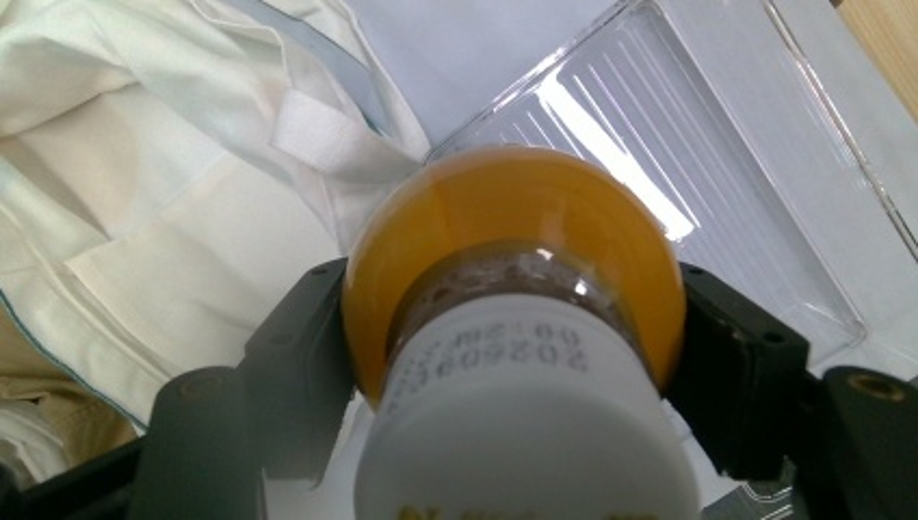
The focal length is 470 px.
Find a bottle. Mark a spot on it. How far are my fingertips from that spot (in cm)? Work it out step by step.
Where the fingertips would meet: at (495, 287), depth ≈ 11.2 cm
Bottle: at (514, 297), depth ≈ 6.7 cm
Ahead = object depth − fingertip depth = 6.7 − 11.2 = -4.5 cm
Right of the fingertips ≈ -0.1 cm
Down from the fingertips ≈ -0.1 cm
Total distance = √(ahead² + right² + down²) = √((-4.5)² + (-0.1)² + (-0.1)²) = 4.5 cm
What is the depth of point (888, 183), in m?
0.273
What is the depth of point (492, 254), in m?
0.076
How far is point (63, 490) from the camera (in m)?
0.060
